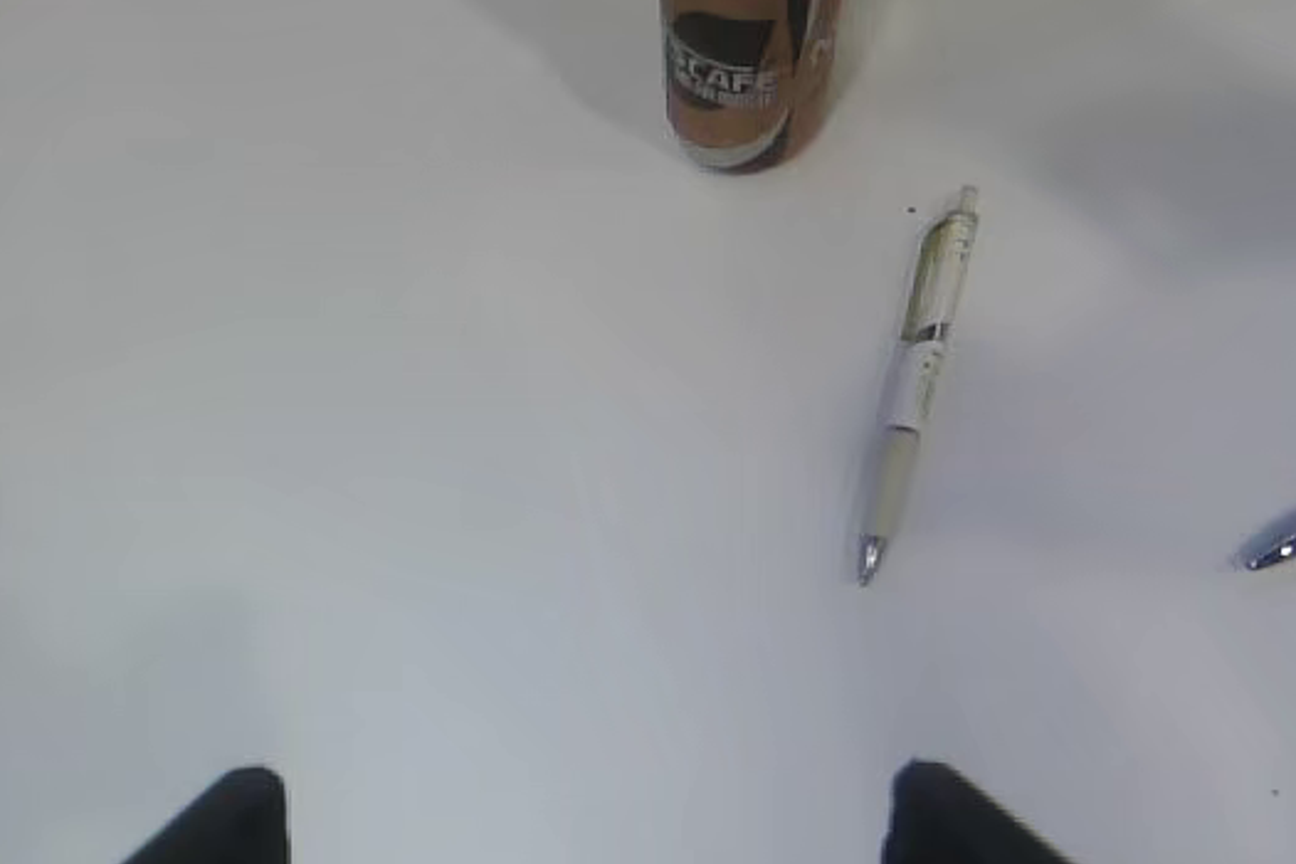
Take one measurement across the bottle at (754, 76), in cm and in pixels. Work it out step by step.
Actual size ~ 5.3 cm
Edge pixels: (667, 76), (828, 76)
Apparent size = 828 - 667 = 161 px
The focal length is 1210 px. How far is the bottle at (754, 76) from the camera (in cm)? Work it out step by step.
Distance from the camera = focal length * actual size / apparent size = 1210 * 5.3 / 161 = 39.8 cm
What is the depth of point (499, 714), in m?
0.408
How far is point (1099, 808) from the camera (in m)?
0.379
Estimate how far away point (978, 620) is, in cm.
39.8
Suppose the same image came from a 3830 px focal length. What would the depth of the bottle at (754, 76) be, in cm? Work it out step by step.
Distance from the camera = focal length * actual size / apparent size = 3830 * 5.3 / 161 = 126.1 cm
